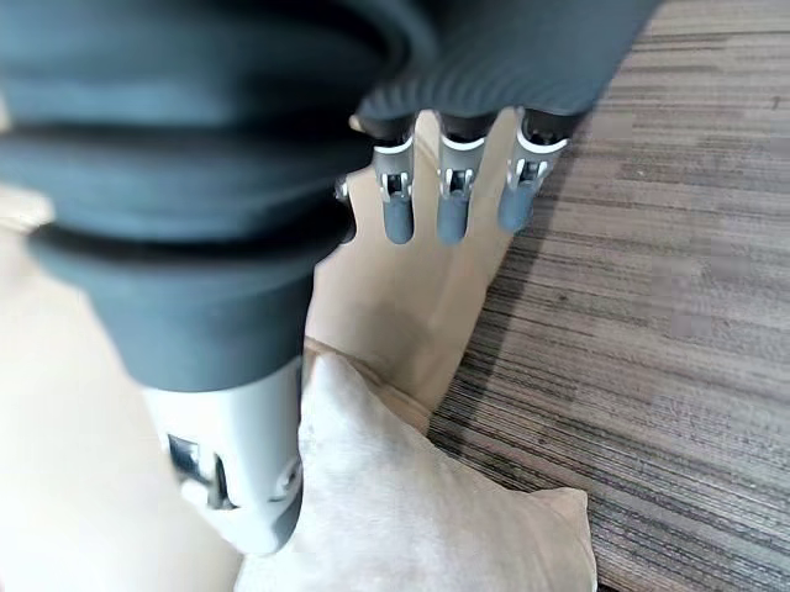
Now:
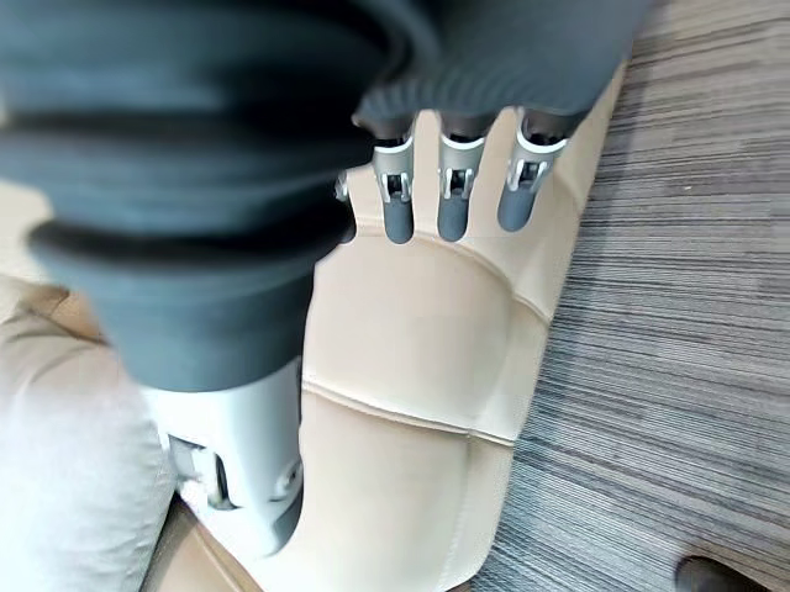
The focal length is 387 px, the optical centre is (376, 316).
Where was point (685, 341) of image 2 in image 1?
[624, 322]
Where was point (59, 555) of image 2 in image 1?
out of view
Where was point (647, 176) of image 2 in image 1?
[602, 157]
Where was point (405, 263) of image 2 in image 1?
hidden
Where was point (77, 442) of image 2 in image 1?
out of view
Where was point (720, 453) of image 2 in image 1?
[652, 442]
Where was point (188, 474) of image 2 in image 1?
on the gripper
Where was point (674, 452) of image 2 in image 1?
[604, 439]
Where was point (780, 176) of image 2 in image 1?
[729, 173]
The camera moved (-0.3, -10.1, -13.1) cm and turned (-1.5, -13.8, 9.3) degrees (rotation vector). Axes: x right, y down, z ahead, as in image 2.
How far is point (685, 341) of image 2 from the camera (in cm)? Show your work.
Same point in image 1: (624, 322)
Lens distortion: small
Without the rotation = (624, 322) rotated by (1.5, 13.8, -9.3) degrees = (779, 254)
Shift in x = 779 − 685 = 94 px
Pixels from centre = 779 − 376 = 403 px
Depth = (focal length × move right − pixels from centre × move ahead) ÷ shift = (387 × (-0.3) − 403 × (-13.1)) ÷ 94 = (-116.1 − (-5279.3)) ÷ 94 = 5163.2 ÷ 94 = 54.9 cm
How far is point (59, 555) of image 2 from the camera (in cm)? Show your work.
Same point in image 1: out of view, so can't triangulate
Depth by eye ≈ 41.6 cm
